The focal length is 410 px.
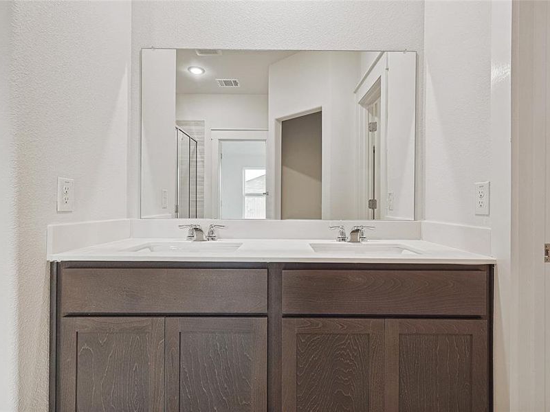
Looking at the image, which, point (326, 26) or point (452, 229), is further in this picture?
point (326, 26)

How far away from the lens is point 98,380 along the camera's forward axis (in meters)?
1.41

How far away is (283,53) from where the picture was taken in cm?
208

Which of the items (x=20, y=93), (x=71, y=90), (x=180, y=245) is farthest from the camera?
(x=180, y=245)

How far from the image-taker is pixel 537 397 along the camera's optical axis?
51.9 inches

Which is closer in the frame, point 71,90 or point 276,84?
point 71,90

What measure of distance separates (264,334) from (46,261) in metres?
0.78

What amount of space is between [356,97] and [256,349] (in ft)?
4.33

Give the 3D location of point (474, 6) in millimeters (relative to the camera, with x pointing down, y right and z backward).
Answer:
(-768, 768, -1581)

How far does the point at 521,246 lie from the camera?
1308 mm

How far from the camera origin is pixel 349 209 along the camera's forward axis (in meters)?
2.08

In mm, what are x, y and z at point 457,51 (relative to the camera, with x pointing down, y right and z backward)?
(-648, 764, -1720)

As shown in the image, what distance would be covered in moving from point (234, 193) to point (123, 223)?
0.55 meters

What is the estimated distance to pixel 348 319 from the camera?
55.6 inches

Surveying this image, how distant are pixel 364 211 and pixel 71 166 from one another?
1.33 m

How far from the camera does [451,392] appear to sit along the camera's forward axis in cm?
139

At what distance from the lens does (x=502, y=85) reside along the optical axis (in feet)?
4.43

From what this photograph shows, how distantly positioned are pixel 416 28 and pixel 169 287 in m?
1.73

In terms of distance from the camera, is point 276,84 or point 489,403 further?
point 276,84

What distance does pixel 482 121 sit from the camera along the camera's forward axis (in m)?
1.51

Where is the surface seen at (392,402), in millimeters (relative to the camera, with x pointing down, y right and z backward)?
(666, 400, -1398)

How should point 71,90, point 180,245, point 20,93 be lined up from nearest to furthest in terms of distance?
point 20,93, point 71,90, point 180,245

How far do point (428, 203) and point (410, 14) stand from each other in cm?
96
